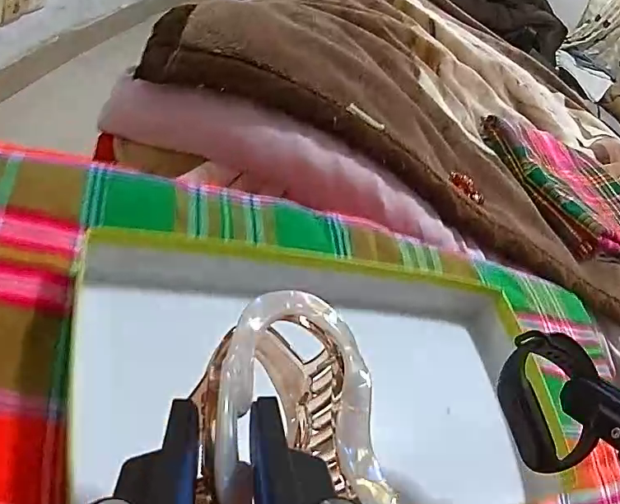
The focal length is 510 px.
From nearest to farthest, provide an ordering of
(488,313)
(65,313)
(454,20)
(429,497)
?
(65,313) → (429,497) → (488,313) → (454,20)

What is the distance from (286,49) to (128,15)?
125.1cm

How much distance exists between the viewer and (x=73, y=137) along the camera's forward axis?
1.03 metres

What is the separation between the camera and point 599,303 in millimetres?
570

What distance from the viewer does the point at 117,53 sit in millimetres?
1371

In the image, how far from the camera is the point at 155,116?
451 millimetres

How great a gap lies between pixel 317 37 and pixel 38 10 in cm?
87.7

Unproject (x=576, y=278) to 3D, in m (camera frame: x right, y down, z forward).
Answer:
(0.332, 0.027, 0.564)

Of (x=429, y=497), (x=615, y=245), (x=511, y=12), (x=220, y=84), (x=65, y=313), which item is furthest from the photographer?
(x=511, y=12)

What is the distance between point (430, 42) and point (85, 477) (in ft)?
2.76

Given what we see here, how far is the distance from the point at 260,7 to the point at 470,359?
41.8 centimetres

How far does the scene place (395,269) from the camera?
0.30 m

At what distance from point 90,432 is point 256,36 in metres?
0.40

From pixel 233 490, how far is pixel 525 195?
0.67m

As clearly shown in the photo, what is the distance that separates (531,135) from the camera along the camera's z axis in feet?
2.69

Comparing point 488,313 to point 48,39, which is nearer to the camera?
point 488,313

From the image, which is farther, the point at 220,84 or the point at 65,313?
the point at 220,84

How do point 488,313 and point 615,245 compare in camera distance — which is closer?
point 488,313

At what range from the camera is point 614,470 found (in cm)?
32.8

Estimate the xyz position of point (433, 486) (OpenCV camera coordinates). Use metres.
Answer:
(0.071, 0.123, 0.247)

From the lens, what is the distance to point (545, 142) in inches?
33.65

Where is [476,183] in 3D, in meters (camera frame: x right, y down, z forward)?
(0.213, -0.087, 0.617)

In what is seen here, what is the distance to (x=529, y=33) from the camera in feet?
6.61
